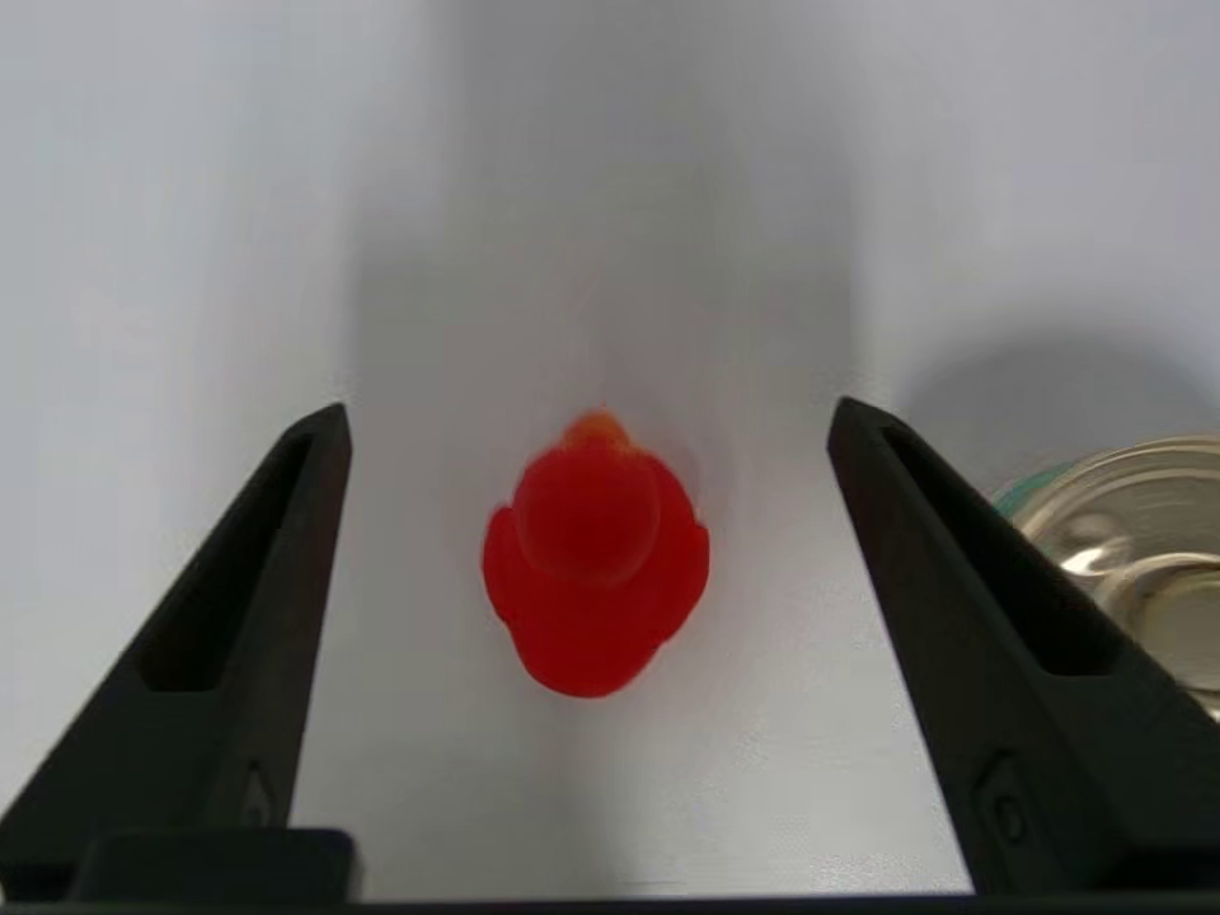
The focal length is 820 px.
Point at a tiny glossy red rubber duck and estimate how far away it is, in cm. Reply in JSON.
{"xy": [595, 563], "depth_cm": 15.3}
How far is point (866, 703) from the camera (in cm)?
17.2
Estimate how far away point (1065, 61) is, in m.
0.169
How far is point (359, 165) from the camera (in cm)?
19.8
